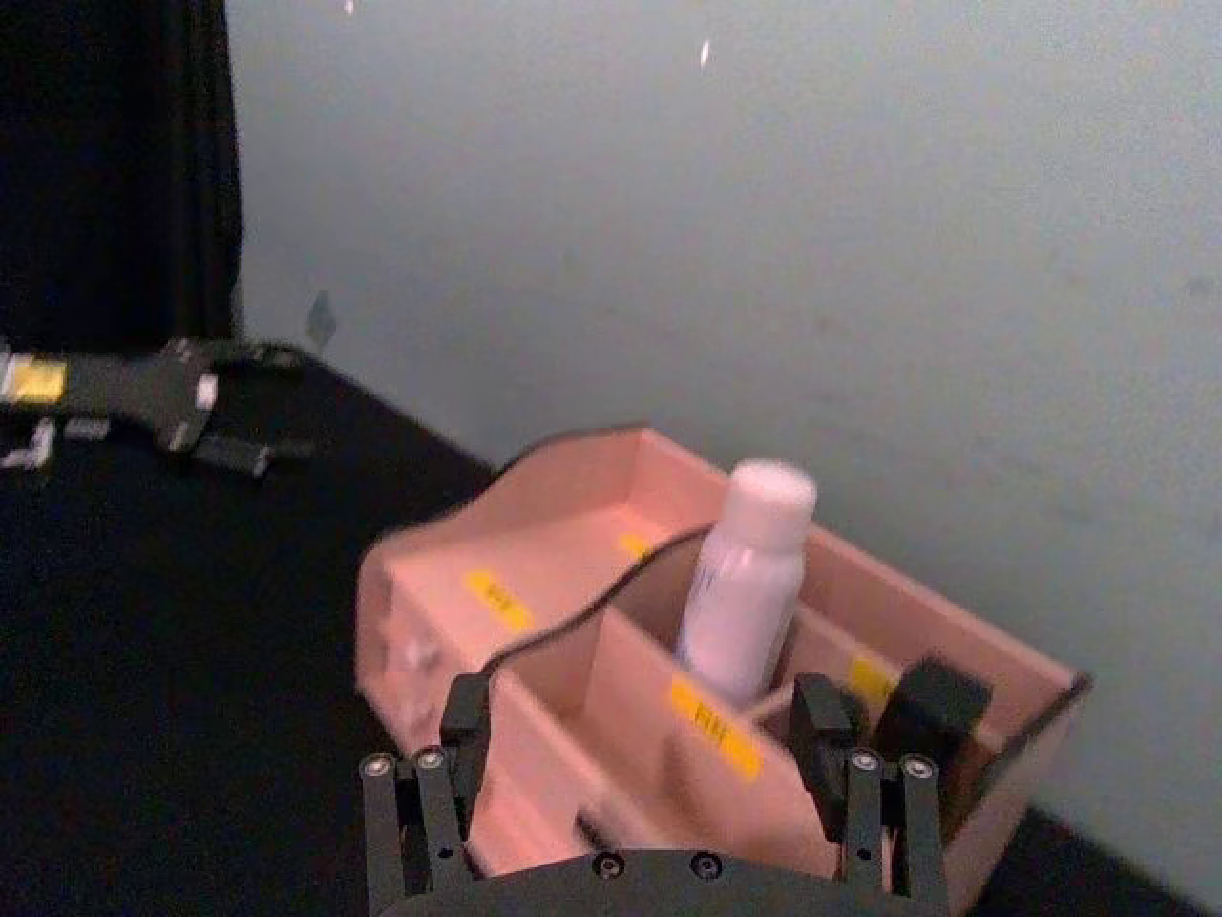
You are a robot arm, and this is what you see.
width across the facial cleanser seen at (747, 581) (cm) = 4
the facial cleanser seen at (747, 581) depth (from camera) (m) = 0.30
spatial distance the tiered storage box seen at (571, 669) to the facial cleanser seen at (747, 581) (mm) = 103
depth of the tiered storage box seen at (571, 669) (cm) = 35
